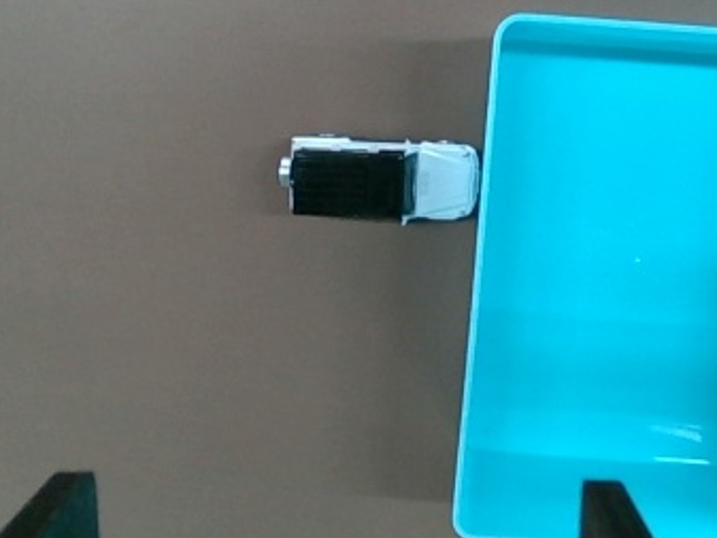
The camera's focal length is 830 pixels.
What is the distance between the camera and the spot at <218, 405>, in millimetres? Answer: Maybe 619 millimetres.
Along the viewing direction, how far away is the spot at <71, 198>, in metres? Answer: The camera is 0.586 metres from the spot at <71, 198>.
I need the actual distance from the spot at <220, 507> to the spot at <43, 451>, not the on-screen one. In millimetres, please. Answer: Somewhere around 138 millimetres.
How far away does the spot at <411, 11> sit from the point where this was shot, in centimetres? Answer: Estimated at 53.7 centimetres.
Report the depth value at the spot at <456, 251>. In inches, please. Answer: It's roughly 22.8 inches from the lens.
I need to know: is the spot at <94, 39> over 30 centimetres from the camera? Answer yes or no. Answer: Yes.
